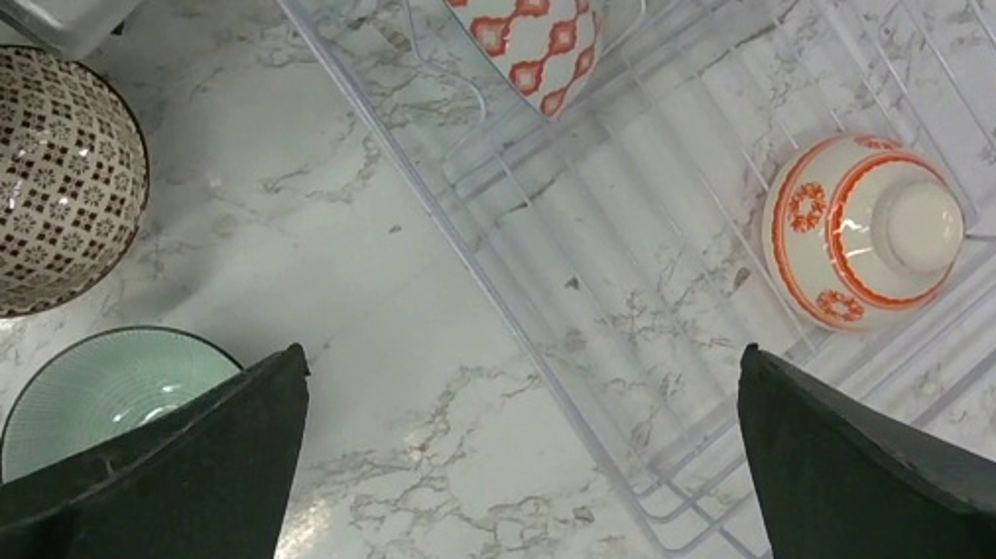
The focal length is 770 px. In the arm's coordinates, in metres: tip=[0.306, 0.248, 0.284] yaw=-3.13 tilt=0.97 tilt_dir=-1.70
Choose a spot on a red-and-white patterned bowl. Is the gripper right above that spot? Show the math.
Red-and-white patterned bowl: pixel (863, 219)
Where the gripper would land: (423, 348)
Offset right in the picture ≈ 0.215 m
Offset up in the picture ≈ 0.065 m
Picture right, in the arm's axes = (cos(yaw), sin(yaw)) = (cos(-3.13), sin(-3.13)) = (-1.000, -0.012)
Picture up, in the arm's axes = (-sin(yaw), cos(yaw)) = (0.012, -1.000)
Move = offset right × picture right + offset up × picture up = 0.215 × (-1.000, -0.012) + 0.065 × (0.012, -1.000) = (-0.214, -0.068) m
Goal = tip + move = (0.306, 0.248) + (-0.214, -0.068) = (0.092, 0.180) m
Length of the move = √((-0.214)² + (-0.068)²) = 0.225 m
Lined up (within 0.02 m)? 0.225 ≥ 0.02, so no
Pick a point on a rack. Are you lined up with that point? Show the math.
Rack: pixel (902, 22)
Where the gripper would land: (423, 348)
Offset right in the picture ≈ 0.295 m
Offset up in the picture ≈ 0.201 m
Picture right, in the arm's axes = (cos(yaw), sin(yaw)) = (cos(-3.13), sin(-3.13)) = (-1.000, -0.012)
Picture up, in the arm's axes = (-sin(yaw), cos(yaw)) = (0.012, -1.000)
Move = offset right × picture right + offset up × picture up = 0.295 × (-1.000, -0.012) + 0.201 × (0.012, -1.000) = (-0.293, -0.205) m
Goal = tip + move = (0.306, 0.248) + (-0.293, -0.205) = (0.013, 0.043) m
Length of the move = √((-0.293)² + (-0.205)²) = 0.358 m
Lined up (within 0.02 m)? 0.358 ≥ 0.02, so no
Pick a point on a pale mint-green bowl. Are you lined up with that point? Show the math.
Pale mint-green bowl: pixel (115, 380)
Where the gripper would land: (423, 348)
Offset right in the picture ≈ -0.144 m
Offset up in the picture ≈ -0.013 m
Picture right, in the arm's axes = (cos(yaw), sin(yaw)) = (cos(-3.13), sin(-3.13)) = (-1.000, -0.012)
Picture up, in the arm's axes = (-sin(yaw), cos(yaw)) = (0.012, -1.000)
Move = offset right × picture right + offset up × picture up = -0.144 × (-1.000, -0.012) + (-0.013) × (0.012, -1.000) = (0.144, 0.015) m
Goal = tip + move = (0.306, 0.248) + (0.144, 0.015) = (0.450, 0.263) m
Length of the move = √(0.144² + 0.015²) = 0.145 m
Lined up (within 0.02 m)? 0.145 ≥ 0.02, so no
